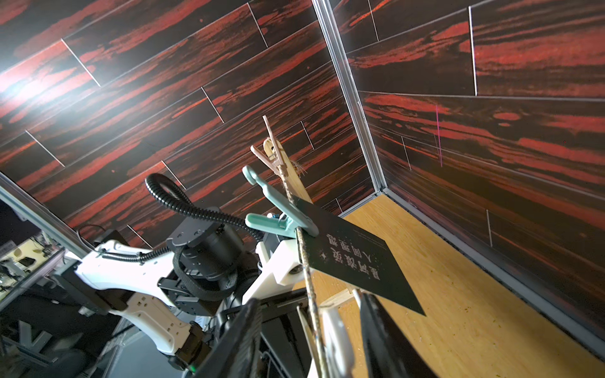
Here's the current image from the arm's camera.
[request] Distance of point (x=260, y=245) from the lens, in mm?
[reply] 196 millimeters
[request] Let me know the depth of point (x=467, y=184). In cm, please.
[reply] 44.6 centimeters
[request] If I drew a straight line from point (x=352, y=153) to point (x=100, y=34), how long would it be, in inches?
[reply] 32.6 inches
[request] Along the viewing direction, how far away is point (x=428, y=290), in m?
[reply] 0.509 meters
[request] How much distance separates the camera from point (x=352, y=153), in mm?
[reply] 860 millimeters
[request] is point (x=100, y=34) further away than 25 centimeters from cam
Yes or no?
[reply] yes
